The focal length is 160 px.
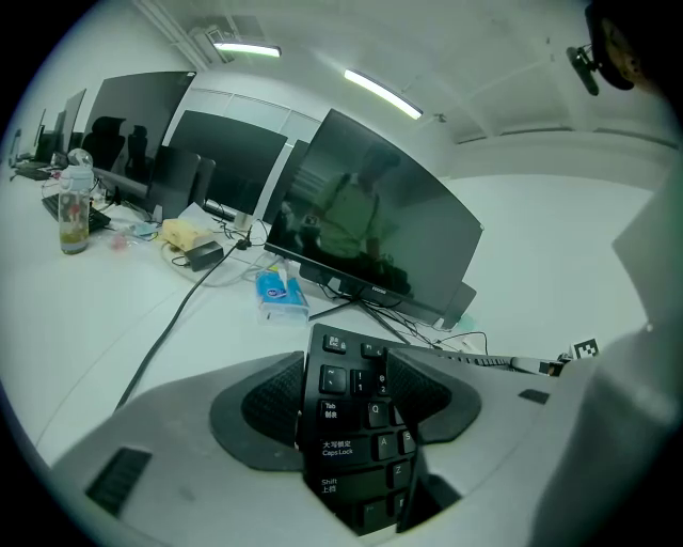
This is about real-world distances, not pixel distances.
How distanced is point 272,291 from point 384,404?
273 millimetres

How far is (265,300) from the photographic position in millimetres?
267

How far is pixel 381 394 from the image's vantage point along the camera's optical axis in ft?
0.28

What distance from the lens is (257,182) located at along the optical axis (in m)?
0.56

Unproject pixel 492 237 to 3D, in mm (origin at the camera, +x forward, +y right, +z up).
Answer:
(1364, 1608, 373)

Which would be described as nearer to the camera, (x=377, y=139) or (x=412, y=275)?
(x=377, y=139)

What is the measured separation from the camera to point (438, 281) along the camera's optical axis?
0.47 m

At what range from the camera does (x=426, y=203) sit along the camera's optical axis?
385 millimetres

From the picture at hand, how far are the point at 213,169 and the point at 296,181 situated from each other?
0.35 m

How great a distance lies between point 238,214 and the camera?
608 millimetres

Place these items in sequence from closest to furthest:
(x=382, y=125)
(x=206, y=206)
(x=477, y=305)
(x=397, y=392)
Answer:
1. (x=397, y=392)
2. (x=206, y=206)
3. (x=477, y=305)
4. (x=382, y=125)

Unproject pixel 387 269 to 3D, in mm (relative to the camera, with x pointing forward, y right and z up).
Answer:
(410, 114, 6)

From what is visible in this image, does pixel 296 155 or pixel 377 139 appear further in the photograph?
pixel 296 155

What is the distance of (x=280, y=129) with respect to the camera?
2.07 m

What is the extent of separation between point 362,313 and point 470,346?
0.66 meters

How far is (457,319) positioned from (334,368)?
84.8 centimetres

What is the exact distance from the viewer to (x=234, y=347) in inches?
8.03
